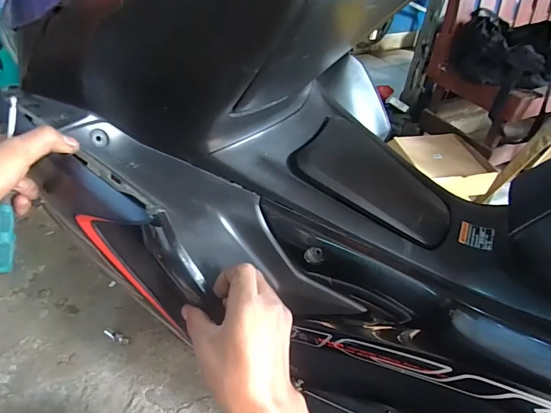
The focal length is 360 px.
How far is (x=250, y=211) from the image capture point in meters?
0.39

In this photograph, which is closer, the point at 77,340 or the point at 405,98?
the point at 77,340

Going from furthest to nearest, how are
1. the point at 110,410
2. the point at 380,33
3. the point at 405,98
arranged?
1. the point at 380,33
2. the point at 405,98
3. the point at 110,410

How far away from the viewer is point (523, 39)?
1165 mm

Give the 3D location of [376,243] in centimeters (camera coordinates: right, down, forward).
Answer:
(11.5, 4.3, 40.5)

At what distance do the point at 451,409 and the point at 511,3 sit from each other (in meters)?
1.41

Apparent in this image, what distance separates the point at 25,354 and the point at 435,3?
66.75 inches

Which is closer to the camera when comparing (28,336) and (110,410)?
(110,410)

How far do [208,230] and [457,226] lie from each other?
31.1cm

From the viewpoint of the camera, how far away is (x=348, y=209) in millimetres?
415

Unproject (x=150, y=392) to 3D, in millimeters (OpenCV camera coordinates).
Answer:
(-294, 440, 813)

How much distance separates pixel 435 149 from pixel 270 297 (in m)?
1.13

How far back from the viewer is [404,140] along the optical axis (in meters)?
1.31

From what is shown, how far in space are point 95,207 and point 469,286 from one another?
0.39 metres

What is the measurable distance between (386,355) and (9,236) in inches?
17.44

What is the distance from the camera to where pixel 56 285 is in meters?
1.02

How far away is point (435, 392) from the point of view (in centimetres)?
52.8

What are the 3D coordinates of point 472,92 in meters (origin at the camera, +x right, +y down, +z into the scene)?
(0.670, -0.385, 1.242)

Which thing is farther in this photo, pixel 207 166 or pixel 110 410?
pixel 110 410

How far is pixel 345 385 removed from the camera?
0.60 metres

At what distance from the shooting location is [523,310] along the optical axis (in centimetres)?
35.6

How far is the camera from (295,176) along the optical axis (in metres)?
0.42

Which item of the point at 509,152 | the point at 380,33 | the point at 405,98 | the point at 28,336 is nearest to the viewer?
the point at 28,336
